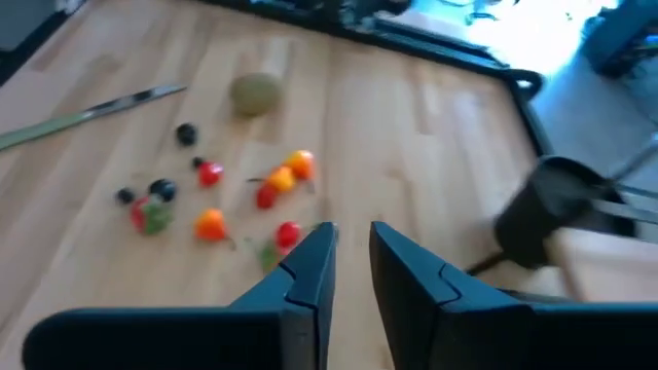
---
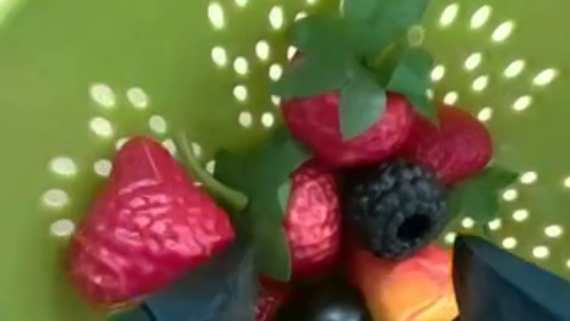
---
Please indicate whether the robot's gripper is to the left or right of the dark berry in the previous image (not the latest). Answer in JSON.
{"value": "right"}

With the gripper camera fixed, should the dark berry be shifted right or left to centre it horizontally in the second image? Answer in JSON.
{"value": "left"}

